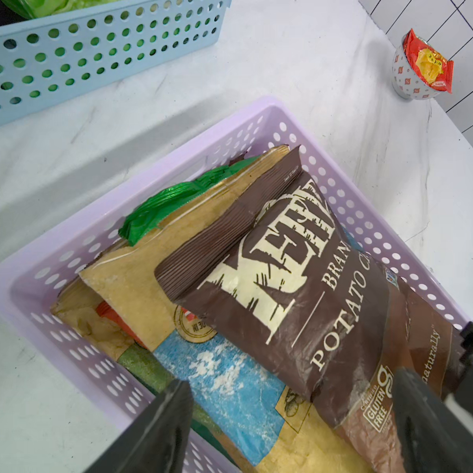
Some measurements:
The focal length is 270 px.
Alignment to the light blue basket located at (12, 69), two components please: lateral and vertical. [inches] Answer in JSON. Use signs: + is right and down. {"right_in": -7.8, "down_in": -4.1}
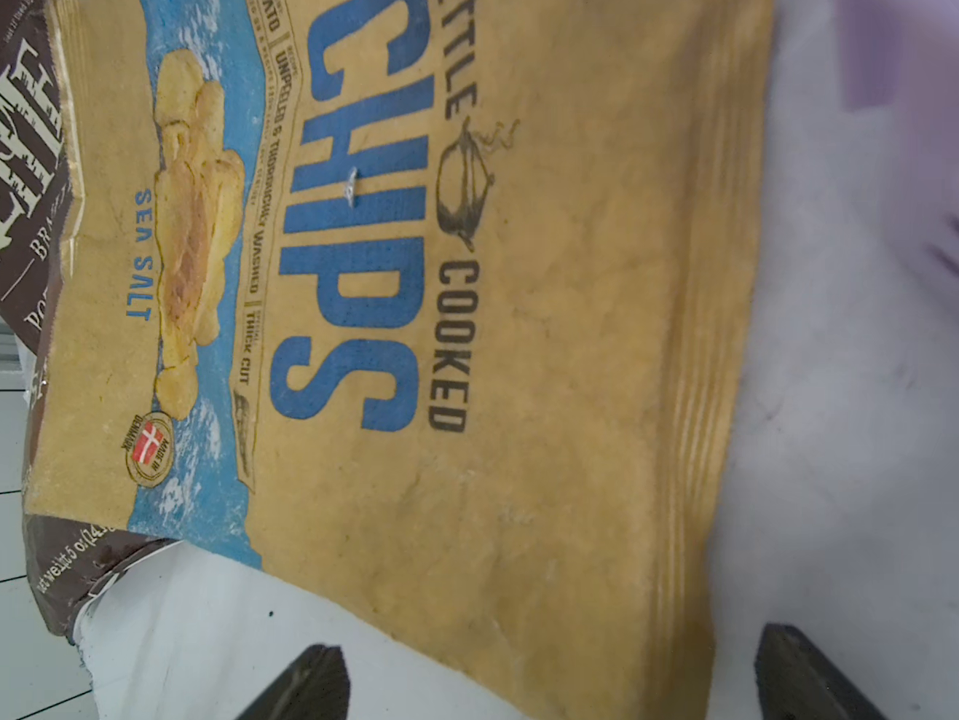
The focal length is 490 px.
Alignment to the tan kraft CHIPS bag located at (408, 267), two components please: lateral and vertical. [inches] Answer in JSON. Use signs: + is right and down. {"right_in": -1.1, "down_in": -2.3}
